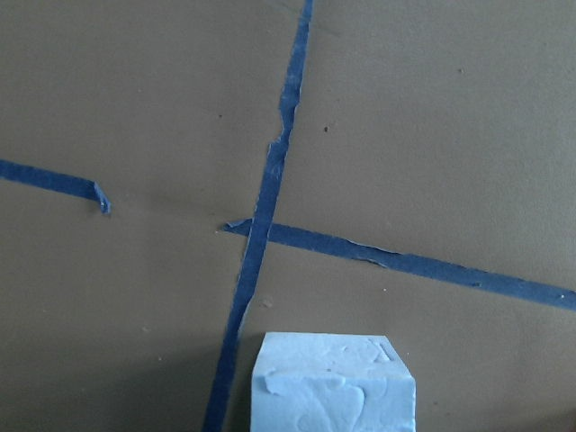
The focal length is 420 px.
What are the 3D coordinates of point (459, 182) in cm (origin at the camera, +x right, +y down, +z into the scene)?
(8.5, -1.6, 20.9)

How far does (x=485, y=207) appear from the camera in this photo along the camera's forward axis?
0.21 m

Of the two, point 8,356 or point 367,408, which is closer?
point 367,408

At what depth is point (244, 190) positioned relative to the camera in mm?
213

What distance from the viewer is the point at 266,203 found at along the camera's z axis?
0.21m

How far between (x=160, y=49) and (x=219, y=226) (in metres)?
0.10

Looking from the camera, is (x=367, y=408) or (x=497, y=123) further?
(x=497, y=123)

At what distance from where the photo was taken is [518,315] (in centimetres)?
20.7

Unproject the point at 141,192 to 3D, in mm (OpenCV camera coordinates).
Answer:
(-76, -12, 215)

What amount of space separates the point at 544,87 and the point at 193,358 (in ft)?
0.74

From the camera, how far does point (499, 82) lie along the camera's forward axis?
0.684 ft

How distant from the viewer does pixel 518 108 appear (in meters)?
0.21

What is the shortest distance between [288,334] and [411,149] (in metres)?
0.11

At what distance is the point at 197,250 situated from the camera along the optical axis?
214mm

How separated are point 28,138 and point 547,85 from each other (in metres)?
0.27

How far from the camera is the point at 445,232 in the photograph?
0.685 feet

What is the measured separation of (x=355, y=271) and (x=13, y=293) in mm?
179

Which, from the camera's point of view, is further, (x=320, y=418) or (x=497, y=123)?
(x=497, y=123)

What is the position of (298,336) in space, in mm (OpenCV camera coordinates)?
(5, 61, 207)

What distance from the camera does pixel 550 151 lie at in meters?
0.21

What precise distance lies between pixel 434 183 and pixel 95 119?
0.18 m
